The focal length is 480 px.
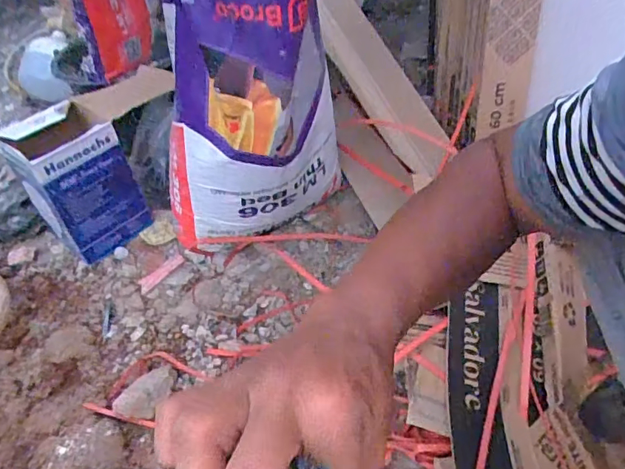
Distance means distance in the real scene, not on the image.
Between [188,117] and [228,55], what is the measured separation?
0.389ft

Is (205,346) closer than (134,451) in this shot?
No

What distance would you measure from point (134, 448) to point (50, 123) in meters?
0.537

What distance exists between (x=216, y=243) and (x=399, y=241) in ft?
1.573

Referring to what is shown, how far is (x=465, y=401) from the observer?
0.575 meters

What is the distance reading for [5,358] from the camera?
0.721 meters

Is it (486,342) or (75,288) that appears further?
(75,288)

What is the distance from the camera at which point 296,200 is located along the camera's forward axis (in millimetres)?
810

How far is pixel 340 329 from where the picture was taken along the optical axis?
0.839 feet

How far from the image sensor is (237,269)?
0.823 m

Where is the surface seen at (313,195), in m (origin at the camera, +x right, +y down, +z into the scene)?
(0.001, -0.068, 0.841)

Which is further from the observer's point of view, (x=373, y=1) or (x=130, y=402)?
(x=373, y=1)

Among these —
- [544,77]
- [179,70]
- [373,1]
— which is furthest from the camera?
[373,1]

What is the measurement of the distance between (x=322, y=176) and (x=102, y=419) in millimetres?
497

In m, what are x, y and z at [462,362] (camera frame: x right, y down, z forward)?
(0.183, 0.157, 0.598)

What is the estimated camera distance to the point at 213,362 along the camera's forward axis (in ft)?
2.328

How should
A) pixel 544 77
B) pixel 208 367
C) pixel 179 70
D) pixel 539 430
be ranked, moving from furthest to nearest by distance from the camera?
pixel 544 77
pixel 208 367
pixel 179 70
pixel 539 430

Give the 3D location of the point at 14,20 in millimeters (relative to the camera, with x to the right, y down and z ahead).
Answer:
(-1008, -724, 1600)

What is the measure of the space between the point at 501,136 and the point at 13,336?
0.761 meters

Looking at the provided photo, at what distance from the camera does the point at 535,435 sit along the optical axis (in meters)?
0.569

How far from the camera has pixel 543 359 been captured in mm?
613

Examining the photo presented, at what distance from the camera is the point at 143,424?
0.649 m

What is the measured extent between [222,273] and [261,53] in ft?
1.275
